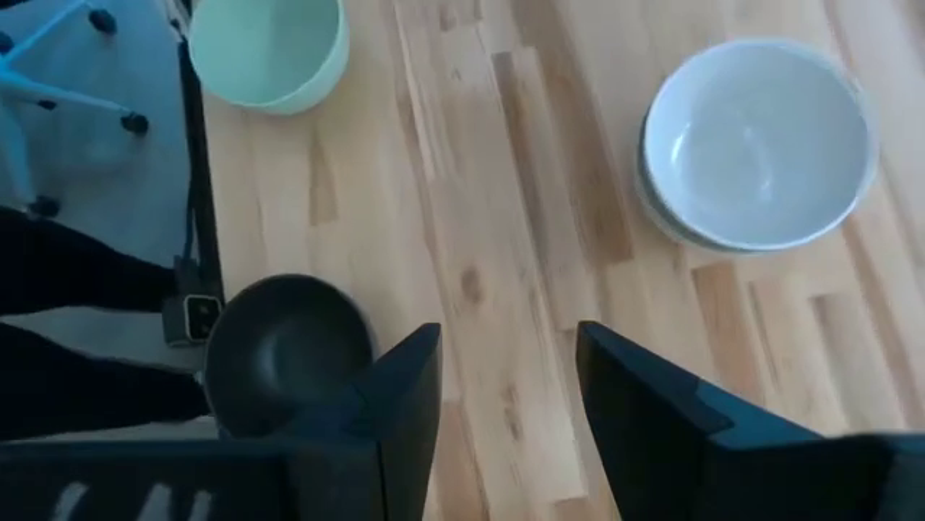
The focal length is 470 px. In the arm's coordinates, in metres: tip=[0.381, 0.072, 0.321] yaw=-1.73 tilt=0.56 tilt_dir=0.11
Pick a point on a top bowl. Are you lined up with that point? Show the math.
Top bowl: at (759, 136)
Where the gripper would land: (541, 343)
Offset right in the image ≈ 0.193 m
Offset up in the image ≈ 0.177 m
Image right, in the arm's axes = (cos(yaw), sin(yaw)) = (cos(-1.73), sin(-1.73)) = (-0.159, -0.987)
Image up, in the arm's axes = (-sin(yaw), cos(yaw)) = (0.987, -0.159)
Move = offset right × image right + offset up × image up = 0.193 × (-0.159, -0.987) + 0.177 × (0.987, -0.159) = (0.144, -0.219) m
Goal = tip + move = (0.381, 0.072) + (0.144, -0.219) = (0.525, -0.147) m
Distance to move = √(0.144² + (-0.219)²) = 0.262 m
Lined up (within 0.02 m)? 0.262 ≥ 0.02, so no
